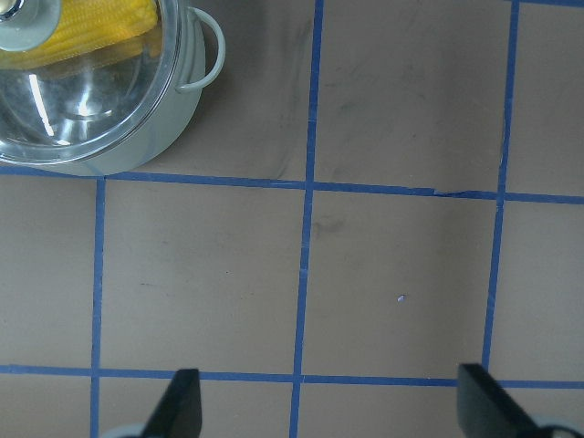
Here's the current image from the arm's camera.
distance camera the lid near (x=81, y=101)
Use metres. roughly 0.437 m
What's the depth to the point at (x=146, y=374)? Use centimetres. roughly 50.9 cm
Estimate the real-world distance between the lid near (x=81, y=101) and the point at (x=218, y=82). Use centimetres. roughly 14.6 cm
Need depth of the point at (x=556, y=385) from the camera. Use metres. roughly 0.538 m
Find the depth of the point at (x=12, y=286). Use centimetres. roughly 49.3 cm
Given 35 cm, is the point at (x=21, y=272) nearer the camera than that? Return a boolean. false
